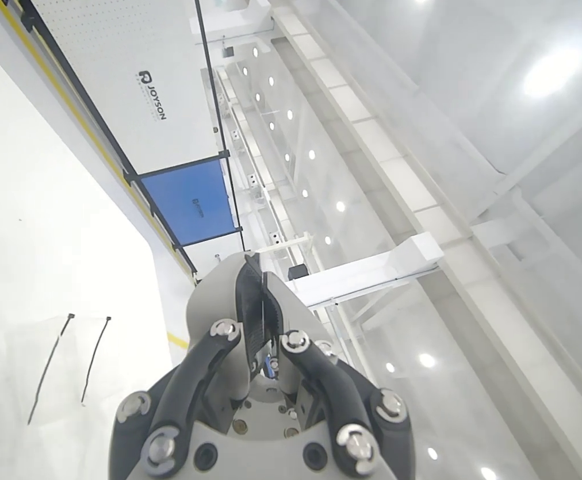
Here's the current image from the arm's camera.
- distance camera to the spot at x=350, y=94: 424.7 centimetres
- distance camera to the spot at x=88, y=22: 166.9 centimetres
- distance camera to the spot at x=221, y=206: 320.9 centimetres
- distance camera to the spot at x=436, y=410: 356.1 centimetres
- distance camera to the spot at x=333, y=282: 331.6 centimetres
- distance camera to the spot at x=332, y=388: 7.0 centimetres
